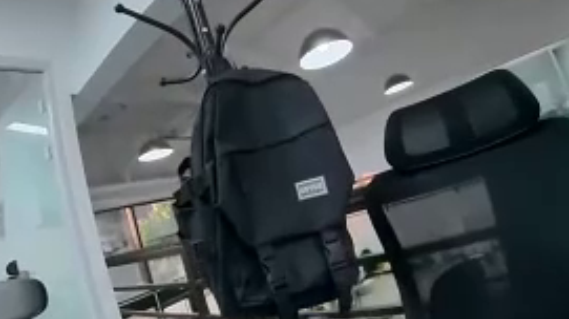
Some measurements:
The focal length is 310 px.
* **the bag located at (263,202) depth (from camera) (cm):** 49.3
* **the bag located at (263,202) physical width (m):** 0.284
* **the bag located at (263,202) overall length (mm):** 408
